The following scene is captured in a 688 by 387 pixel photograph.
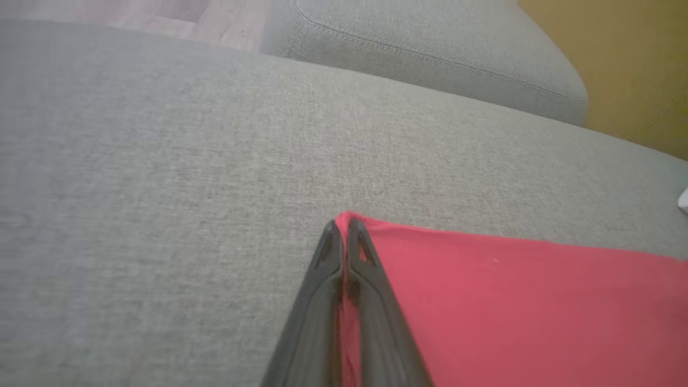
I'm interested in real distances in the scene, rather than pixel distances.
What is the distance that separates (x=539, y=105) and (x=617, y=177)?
26.9 cm

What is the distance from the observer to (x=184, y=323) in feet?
0.26

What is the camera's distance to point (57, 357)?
0.219 ft

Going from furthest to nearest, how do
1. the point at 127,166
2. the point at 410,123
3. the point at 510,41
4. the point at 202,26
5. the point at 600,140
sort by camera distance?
1. the point at 202,26
2. the point at 510,41
3. the point at 600,140
4. the point at 410,123
5. the point at 127,166

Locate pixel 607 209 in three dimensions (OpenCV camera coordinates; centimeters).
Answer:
(17.4, 0.3, 16.6)

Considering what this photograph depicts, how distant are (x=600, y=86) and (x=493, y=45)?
280 mm

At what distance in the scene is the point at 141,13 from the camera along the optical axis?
78.0 centimetres

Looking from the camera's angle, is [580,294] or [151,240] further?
[580,294]

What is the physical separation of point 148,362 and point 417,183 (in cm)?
12.7

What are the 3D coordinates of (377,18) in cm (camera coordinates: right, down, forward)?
(4.3, -24.0, 33.1)

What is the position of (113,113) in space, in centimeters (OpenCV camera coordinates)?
(-10.9, -4.4, 12.0)

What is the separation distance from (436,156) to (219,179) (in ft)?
0.38

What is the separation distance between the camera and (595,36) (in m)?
0.48

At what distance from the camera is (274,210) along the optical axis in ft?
0.35

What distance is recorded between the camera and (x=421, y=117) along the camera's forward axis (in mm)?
178

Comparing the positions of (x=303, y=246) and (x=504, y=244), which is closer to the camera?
(x=303, y=246)

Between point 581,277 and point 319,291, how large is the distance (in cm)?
13.2

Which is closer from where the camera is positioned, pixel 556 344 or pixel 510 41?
pixel 556 344

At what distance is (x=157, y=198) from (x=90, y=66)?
0.11 m

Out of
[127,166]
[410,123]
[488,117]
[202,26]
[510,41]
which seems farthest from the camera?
[202,26]

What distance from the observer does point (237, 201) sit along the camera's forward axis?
106 millimetres

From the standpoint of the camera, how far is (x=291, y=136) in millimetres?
136

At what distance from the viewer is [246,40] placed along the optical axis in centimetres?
84.6
